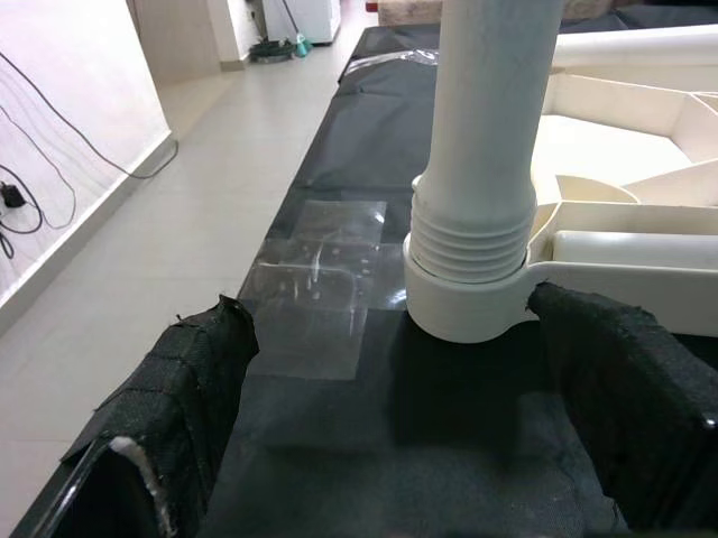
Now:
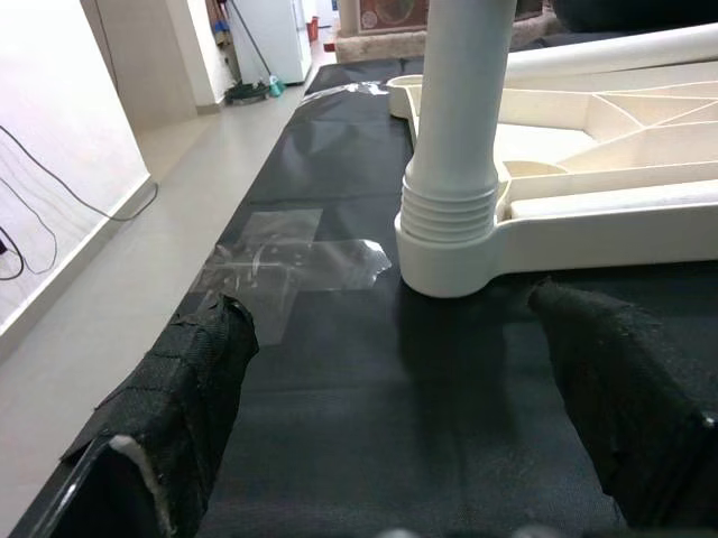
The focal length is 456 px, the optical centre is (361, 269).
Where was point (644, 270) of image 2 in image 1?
out of view
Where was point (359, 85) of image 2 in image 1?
[414, 53]
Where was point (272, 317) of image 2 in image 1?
[341, 342]
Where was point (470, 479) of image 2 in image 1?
out of view
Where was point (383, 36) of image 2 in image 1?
out of view
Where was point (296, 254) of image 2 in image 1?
[362, 259]
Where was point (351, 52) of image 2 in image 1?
[395, 13]
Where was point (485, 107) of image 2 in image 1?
moved
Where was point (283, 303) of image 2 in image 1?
[353, 323]
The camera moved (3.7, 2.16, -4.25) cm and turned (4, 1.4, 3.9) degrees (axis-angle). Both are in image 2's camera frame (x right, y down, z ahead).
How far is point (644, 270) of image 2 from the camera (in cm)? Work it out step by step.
Same point in image 1: out of view, so can't triangulate
Depth ≈ 23.8 cm
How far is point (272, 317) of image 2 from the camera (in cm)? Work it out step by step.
Same point in image 1: (341, 342)
Lens distortion: small
Without the rotation = (341, 342) rotated by (-4, -1.4, -3.9) degrees = (336, 377)
Disparity in x = 336 − 272 = 64 px
Pixels from centre = 336 − 361 = -25 px
Depth = (focal length × move right − pixels from centre × move ahead) ÷ disparity = (456 × 3.7 − (-25) × (-4.25)) ÷ 64 = (1687.2 − 106.25) ÷ 64 = 1580.95 ÷ 64 = 24.7 cm
